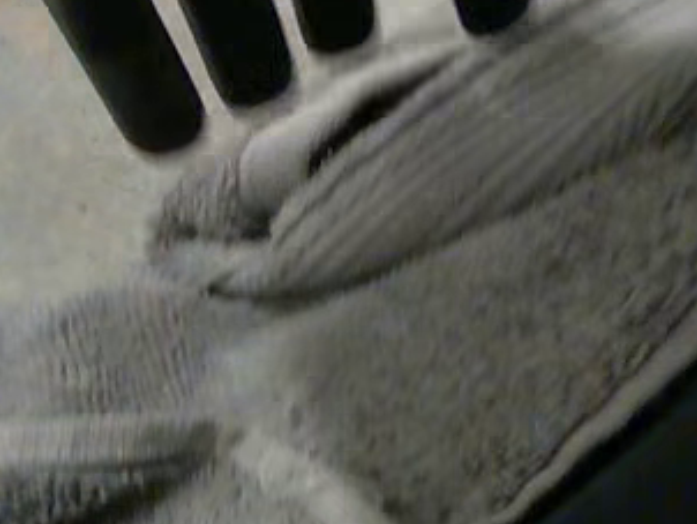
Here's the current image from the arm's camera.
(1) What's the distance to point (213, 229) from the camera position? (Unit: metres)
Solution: 0.223
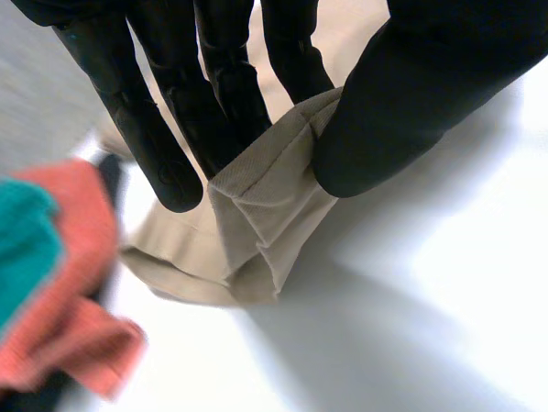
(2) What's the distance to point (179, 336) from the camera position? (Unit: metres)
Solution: 0.252
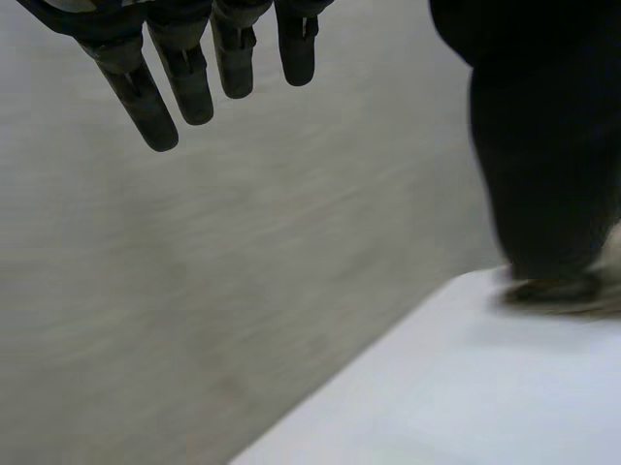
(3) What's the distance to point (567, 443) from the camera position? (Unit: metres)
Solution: 0.364
